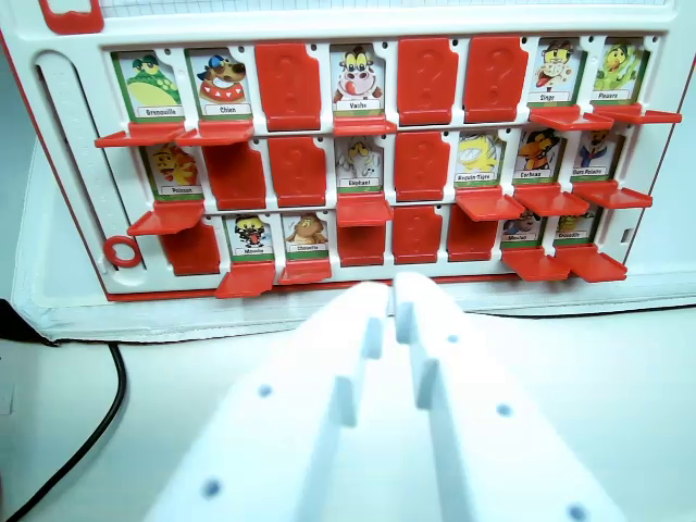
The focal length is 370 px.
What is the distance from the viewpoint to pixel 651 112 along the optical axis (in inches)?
7.13

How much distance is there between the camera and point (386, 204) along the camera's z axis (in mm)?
196

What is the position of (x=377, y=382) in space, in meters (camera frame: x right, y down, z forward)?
(0.019, 0.089, 0.246)

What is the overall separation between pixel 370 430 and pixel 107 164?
20.9 centimetres

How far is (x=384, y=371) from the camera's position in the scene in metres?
0.249

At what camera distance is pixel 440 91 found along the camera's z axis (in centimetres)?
17.8

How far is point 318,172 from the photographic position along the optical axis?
0.641 ft

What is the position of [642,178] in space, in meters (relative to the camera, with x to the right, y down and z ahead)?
(0.160, -0.037, 0.206)

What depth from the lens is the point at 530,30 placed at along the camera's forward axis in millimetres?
168

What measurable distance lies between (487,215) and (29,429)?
28.5 cm

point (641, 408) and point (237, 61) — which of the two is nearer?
point (237, 61)

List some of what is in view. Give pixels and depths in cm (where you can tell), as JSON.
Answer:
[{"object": "open cards", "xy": [357, 78], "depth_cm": 17.9}, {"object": "cable", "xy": [108, 420]}, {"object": "white plastic game board", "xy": [65, 163], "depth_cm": 18.5}]

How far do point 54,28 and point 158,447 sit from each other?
0.715 feet

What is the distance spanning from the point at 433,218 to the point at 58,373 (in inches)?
9.66

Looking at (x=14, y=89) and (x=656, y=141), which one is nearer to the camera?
(x=656, y=141)

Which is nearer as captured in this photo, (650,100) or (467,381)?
(467,381)

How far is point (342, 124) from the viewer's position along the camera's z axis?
0.591ft

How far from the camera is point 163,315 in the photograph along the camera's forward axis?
9.01 inches
